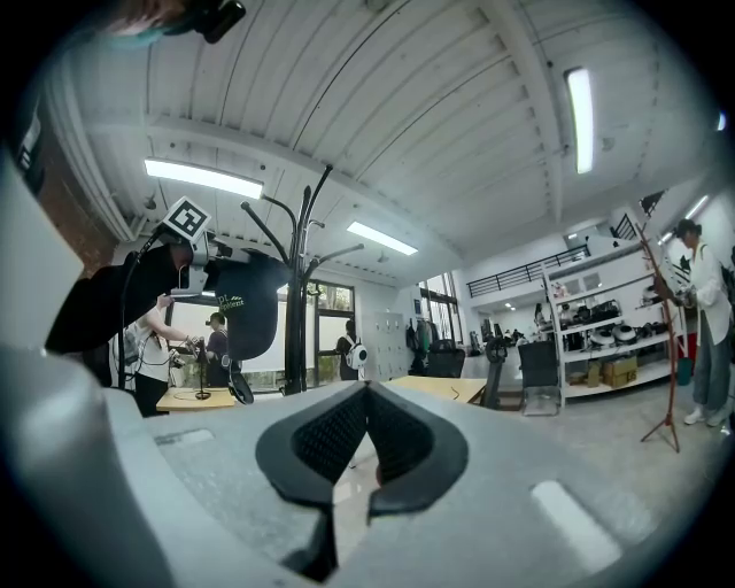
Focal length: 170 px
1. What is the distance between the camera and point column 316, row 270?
11.5 ft
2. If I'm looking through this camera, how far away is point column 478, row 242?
9.7 ft
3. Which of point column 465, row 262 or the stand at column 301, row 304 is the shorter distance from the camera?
the stand at column 301, row 304
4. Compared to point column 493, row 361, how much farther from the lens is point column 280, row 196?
2.6 ft
